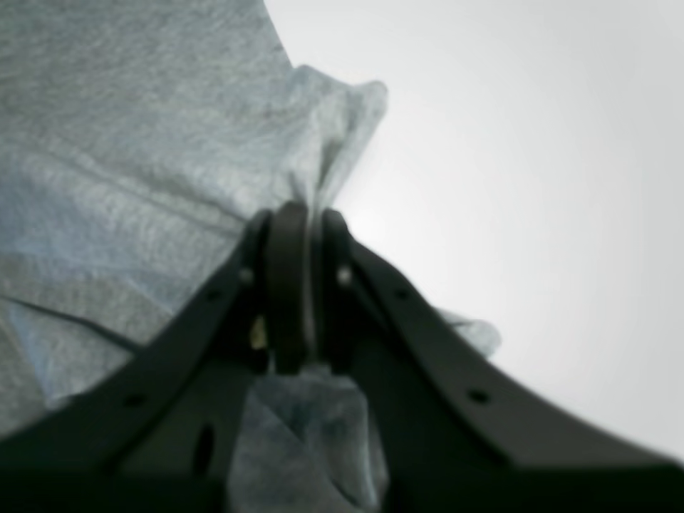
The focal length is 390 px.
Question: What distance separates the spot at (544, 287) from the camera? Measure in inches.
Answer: Its depth is about 7.9 inches.

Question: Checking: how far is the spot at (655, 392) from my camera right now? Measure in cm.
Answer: The camera is 20.5 centimetres from the spot at (655, 392).

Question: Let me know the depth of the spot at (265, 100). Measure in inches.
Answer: Roughly 6.5 inches from the viewpoint.

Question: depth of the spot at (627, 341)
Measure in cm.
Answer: Maybe 20.4 centimetres.

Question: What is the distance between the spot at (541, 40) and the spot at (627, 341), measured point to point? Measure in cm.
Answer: About 15.6 centimetres.

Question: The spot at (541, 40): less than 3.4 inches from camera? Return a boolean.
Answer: false

